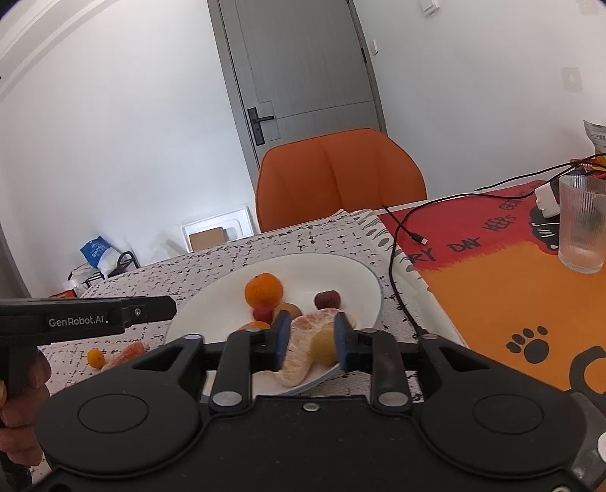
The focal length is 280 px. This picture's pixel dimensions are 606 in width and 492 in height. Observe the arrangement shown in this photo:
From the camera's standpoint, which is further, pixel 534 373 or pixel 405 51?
pixel 405 51

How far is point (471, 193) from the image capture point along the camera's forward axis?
0.51m

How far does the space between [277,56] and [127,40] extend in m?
1.08

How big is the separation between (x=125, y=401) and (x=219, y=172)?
1.75 m

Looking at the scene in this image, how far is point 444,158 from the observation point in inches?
41.73

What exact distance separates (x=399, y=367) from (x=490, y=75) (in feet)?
2.97

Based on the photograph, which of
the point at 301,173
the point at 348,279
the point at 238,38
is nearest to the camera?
the point at 348,279

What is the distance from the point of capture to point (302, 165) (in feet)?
2.52

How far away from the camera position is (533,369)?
0.15 m

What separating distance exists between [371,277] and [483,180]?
836mm

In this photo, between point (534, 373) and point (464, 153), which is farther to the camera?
point (464, 153)

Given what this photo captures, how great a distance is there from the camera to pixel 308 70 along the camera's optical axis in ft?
4.74

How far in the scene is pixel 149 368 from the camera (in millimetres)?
69

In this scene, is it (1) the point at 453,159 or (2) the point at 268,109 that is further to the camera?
(2) the point at 268,109

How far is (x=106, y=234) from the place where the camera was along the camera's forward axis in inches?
66.65

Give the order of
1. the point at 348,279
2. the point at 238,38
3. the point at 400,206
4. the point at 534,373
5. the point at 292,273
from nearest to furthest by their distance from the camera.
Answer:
the point at 534,373 < the point at 348,279 < the point at 292,273 < the point at 400,206 < the point at 238,38

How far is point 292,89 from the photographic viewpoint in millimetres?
1481

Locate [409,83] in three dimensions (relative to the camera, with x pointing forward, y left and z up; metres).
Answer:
(1.111, -0.461, 0.788)

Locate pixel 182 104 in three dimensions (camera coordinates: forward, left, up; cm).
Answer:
(144.7, 79.3, 89.8)

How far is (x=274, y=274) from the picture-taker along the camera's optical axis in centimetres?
32.7

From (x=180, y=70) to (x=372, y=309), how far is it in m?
1.83

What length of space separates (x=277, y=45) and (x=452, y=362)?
1.81 m

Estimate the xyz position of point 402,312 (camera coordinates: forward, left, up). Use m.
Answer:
(0.252, -0.085, -0.059)
